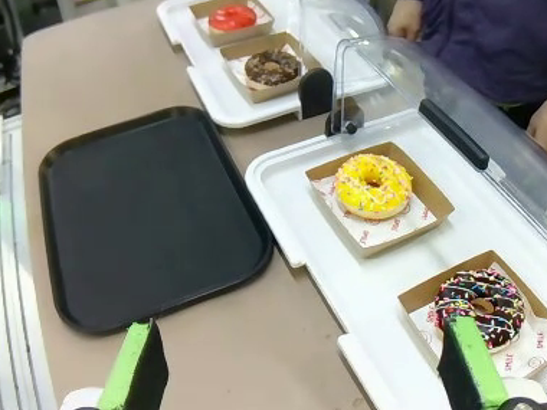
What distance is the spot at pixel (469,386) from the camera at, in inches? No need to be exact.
4 inches.
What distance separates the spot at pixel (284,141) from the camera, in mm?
733 millimetres.
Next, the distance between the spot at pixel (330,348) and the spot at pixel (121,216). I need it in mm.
317 millimetres.
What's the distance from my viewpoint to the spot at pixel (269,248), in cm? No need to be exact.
60 centimetres.
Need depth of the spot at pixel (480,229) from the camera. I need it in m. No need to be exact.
0.59 metres.
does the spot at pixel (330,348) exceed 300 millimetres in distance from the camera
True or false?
True.
